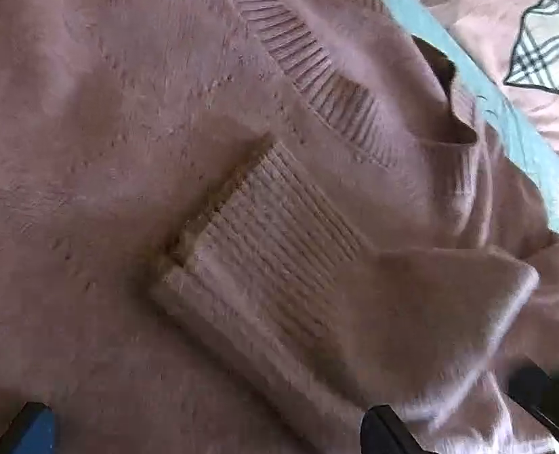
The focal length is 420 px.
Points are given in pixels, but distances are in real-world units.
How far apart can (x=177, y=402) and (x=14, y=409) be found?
5.1 centimetres

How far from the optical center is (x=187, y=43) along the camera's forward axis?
0.522ft

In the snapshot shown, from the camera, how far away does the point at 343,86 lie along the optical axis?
0.208 m

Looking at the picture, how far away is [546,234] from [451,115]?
16.4cm

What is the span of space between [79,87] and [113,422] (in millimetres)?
109

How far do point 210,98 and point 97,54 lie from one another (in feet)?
0.155

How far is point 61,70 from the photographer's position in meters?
0.119

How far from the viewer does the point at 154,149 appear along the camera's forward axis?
0.137 m

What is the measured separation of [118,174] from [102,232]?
0.067ft

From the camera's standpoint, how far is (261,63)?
0.180 metres

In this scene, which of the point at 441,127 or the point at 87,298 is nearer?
the point at 87,298

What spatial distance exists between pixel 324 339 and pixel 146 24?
0.457 feet

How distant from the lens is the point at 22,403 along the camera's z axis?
0.090 metres

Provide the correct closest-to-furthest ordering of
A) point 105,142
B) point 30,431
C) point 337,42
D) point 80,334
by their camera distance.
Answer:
point 30,431 → point 80,334 → point 105,142 → point 337,42

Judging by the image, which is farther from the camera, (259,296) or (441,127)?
(441,127)

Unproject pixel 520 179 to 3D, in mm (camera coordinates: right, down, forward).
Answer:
(215, -49, 325)

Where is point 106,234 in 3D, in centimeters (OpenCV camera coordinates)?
(-5.2, 0.1, 11.9)

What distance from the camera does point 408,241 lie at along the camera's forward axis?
8.21 inches

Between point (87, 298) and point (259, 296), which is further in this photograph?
point (259, 296)

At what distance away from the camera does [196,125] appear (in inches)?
5.93

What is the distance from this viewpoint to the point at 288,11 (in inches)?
7.90

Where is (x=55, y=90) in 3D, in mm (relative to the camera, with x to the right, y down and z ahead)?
(-70, -47, 117)

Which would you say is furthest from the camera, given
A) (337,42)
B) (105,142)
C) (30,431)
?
(337,42)
